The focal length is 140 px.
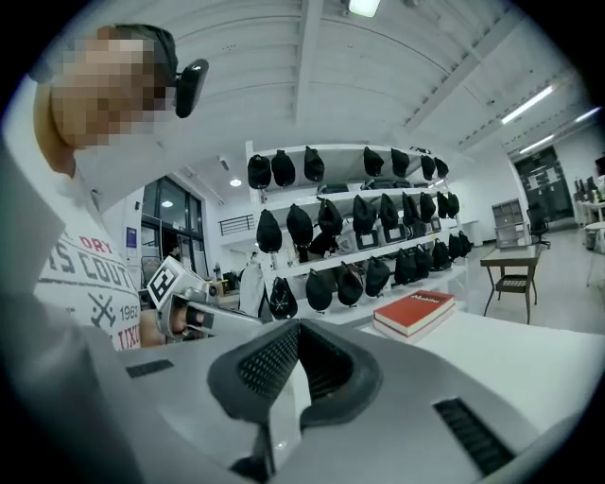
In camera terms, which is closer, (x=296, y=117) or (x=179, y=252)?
(x=296, y=117)

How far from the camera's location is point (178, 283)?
0.15 metres

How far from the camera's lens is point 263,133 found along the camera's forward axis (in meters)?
1.52

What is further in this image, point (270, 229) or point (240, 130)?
point (240, 130)

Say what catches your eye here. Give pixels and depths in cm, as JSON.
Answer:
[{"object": "red book", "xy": [414, 311], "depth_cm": 35.9}]

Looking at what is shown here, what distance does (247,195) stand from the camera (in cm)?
630.7

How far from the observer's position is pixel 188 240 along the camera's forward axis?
435.9cm

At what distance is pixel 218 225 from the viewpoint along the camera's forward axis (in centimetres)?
604.6

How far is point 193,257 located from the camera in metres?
4.36

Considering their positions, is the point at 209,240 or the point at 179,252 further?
the point at 209,240

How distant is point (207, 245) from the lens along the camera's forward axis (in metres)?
5.20

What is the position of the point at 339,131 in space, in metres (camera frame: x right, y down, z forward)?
(0.519, -1.620, 1.685)

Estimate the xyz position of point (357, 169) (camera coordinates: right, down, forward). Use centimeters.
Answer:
(55.6, -77.6, 130.7)

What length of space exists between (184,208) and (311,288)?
6.04 m

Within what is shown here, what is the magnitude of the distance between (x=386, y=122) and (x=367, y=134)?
47.6cm

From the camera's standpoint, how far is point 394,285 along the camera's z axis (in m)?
1.08

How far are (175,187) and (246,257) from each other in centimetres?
424.6

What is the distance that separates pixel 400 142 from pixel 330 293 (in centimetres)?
274.1
